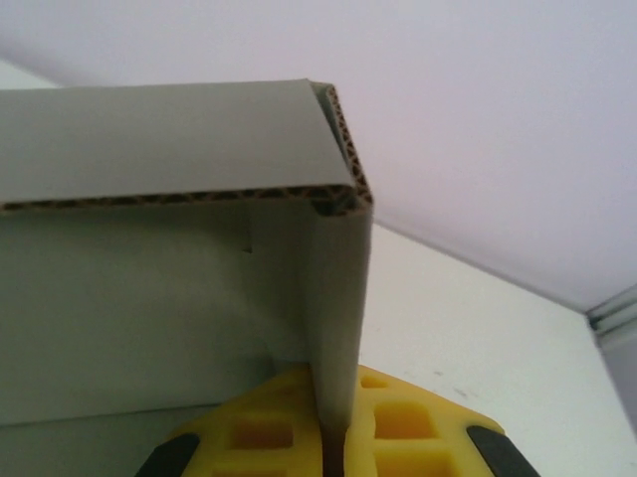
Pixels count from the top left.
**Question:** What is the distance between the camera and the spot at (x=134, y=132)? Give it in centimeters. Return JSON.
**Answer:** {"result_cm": 6.2}

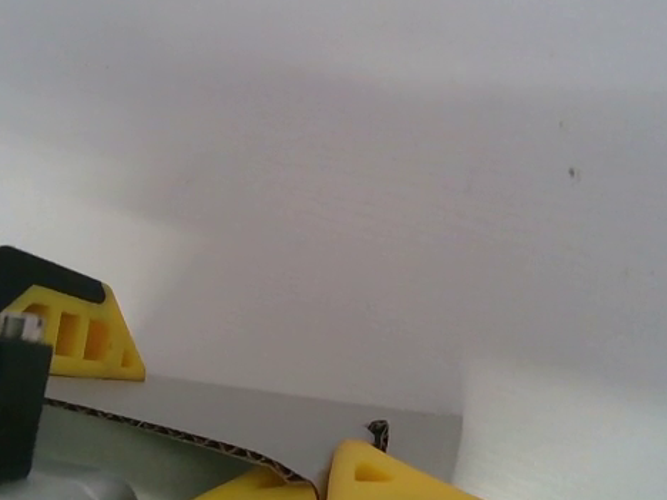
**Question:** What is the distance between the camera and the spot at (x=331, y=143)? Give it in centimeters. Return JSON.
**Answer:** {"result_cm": 24.9}

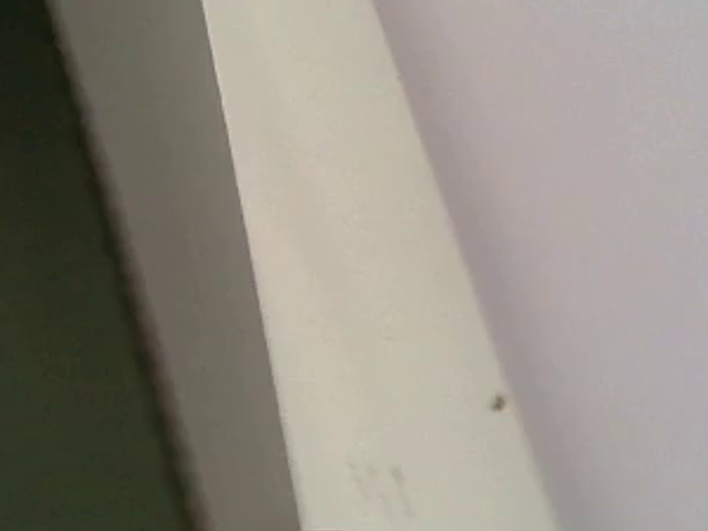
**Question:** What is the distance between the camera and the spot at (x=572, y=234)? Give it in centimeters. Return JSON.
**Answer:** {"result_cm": 45.6}

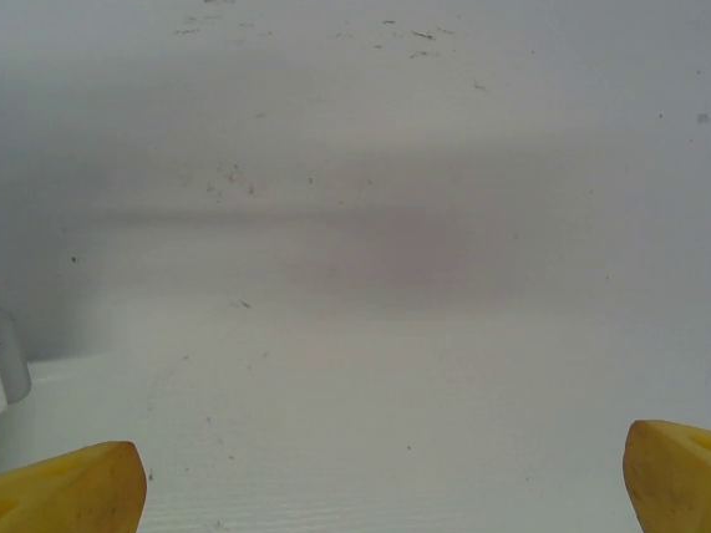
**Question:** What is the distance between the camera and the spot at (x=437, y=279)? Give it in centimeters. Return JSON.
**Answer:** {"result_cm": 26.9}

